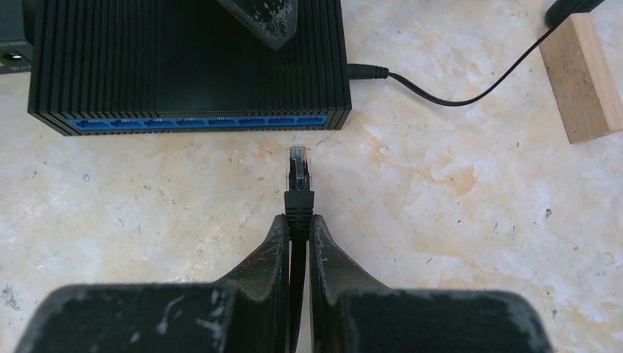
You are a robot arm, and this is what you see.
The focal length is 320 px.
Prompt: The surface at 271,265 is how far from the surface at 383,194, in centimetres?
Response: About 10.2 cm

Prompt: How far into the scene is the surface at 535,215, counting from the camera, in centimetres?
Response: About 18.7 cm

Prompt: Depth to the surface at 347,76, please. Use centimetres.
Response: About 15.6 cm

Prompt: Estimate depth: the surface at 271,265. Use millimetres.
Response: About 88 mm

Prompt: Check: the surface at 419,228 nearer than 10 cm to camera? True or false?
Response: False

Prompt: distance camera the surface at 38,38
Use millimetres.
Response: About 137 mm

